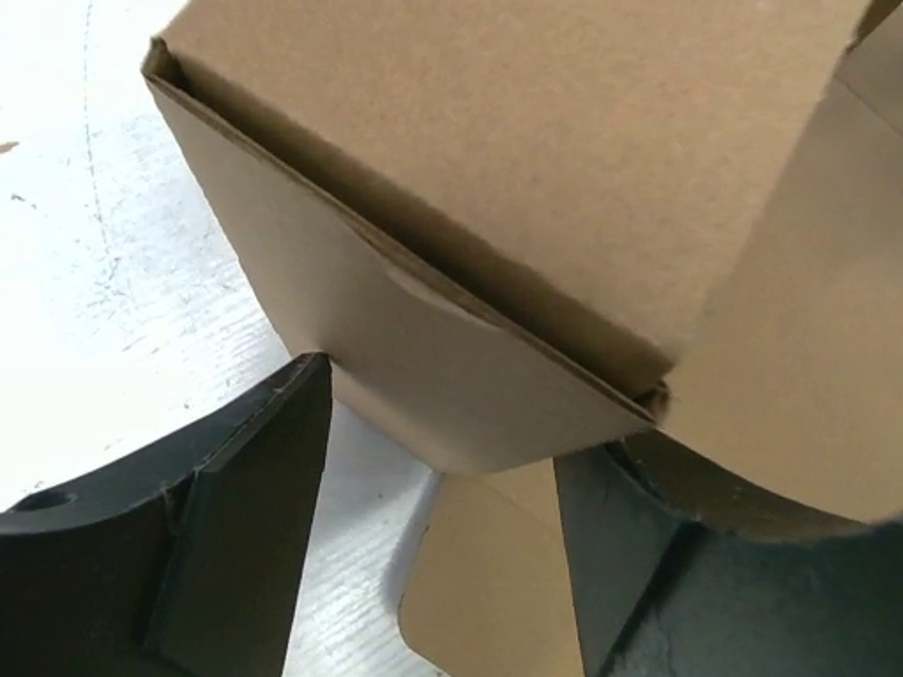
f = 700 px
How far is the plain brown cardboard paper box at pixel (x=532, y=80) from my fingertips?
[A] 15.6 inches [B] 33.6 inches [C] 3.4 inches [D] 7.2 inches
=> C
